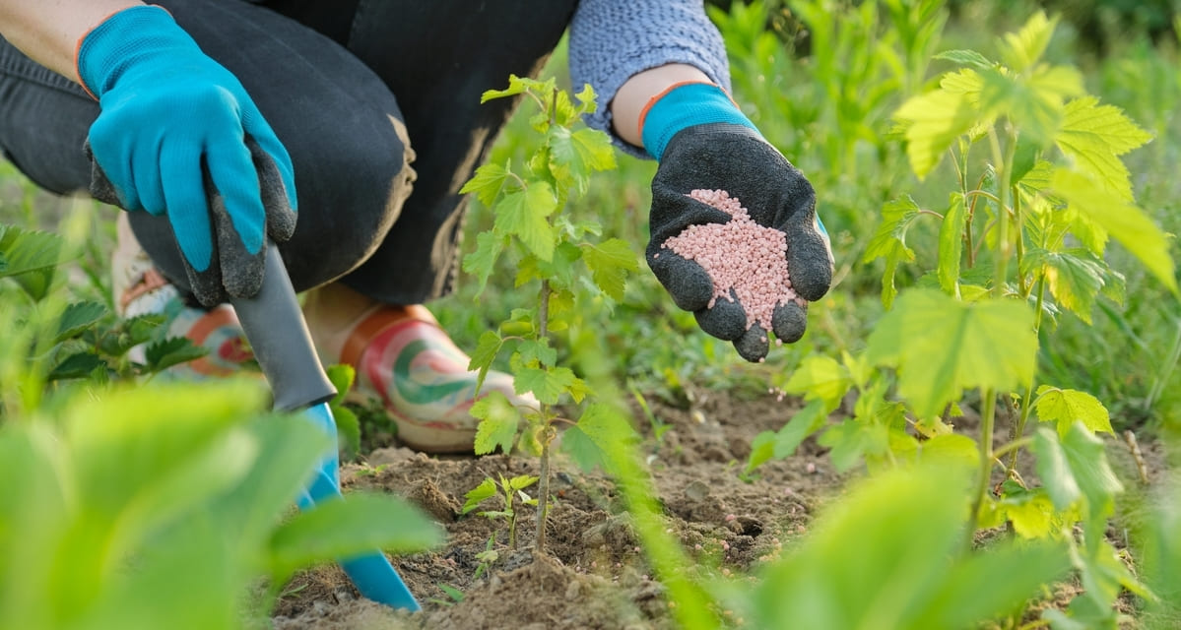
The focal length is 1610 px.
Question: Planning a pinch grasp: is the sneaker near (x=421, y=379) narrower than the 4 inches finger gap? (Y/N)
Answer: Y.

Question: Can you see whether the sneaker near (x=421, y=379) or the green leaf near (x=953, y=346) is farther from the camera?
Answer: The sneaker.

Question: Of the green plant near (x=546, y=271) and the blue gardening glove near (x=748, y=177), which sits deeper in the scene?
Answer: The blue gardening glove.

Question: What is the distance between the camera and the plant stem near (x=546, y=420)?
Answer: 38.7 inches.

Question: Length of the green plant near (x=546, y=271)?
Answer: 10.9 inches.

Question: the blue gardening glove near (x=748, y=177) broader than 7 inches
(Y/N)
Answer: N.

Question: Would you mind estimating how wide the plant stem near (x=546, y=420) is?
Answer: 0.2 inches.

